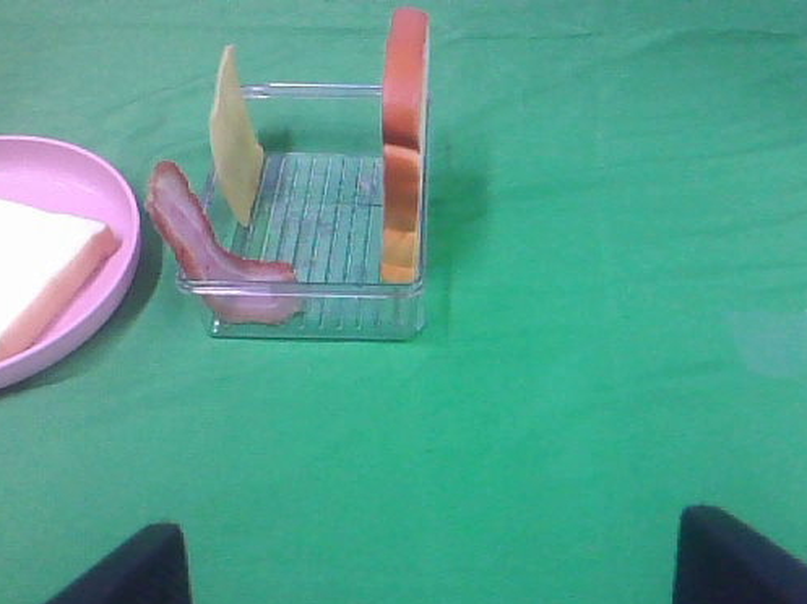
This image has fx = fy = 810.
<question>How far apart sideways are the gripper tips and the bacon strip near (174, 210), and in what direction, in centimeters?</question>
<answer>Left 12.4 cm</answer>
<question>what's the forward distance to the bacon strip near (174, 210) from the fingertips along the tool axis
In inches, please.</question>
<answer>~13.1 in</answer>
